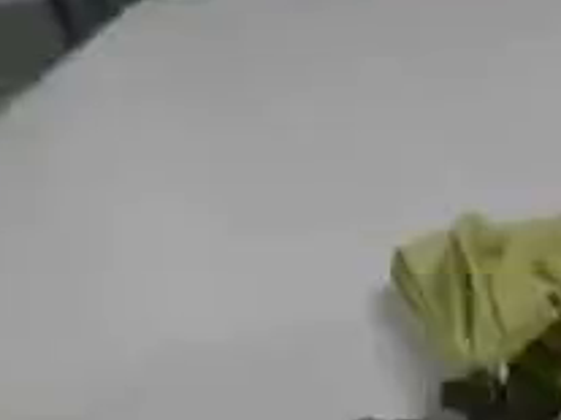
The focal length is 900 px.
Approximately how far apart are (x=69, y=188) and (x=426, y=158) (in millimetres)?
157

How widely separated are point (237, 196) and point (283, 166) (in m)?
0.026

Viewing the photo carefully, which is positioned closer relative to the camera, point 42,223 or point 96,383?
point 96,383

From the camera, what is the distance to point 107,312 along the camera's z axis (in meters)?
0.311

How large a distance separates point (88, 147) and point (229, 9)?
0.179 m

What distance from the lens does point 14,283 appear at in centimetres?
34.3

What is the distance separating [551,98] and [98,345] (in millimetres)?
202

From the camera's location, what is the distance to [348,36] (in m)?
0.484

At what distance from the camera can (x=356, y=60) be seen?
0.455 meters

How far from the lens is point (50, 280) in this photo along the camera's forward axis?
1.109 feet

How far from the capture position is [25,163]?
0.440 metres

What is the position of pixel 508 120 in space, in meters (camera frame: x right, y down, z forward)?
(0.093, -0.037, 0.356)

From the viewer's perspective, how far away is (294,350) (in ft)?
0.875

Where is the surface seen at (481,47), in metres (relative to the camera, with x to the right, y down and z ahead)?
(0.099, -0.080, 0.431)

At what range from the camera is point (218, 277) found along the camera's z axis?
0.311 meters

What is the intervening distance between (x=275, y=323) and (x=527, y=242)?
0.081 meters

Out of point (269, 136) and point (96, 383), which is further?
point (269, 136)

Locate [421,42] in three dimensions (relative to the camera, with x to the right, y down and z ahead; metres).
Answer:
(0.074, -0.087, 0.456)

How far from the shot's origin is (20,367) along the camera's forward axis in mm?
296

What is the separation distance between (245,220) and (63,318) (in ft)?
0.231
